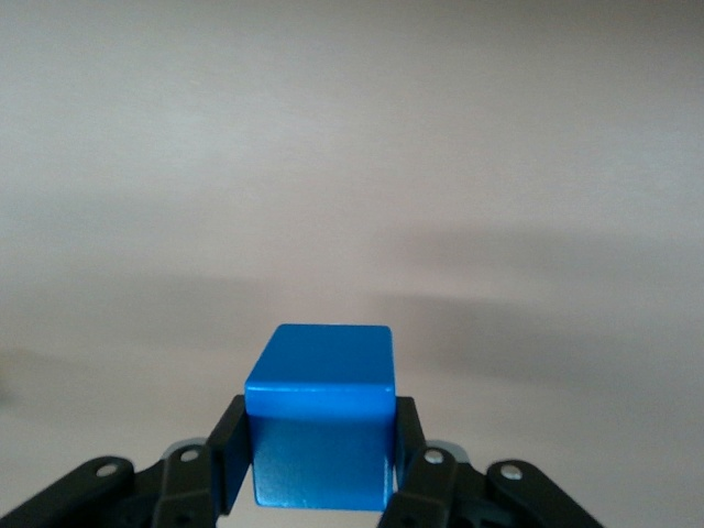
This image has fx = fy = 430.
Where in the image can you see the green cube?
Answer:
No green cube in this image
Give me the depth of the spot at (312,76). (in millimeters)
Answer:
Around 311 millimetres
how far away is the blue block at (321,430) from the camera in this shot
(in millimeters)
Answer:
Around 139 millimetres
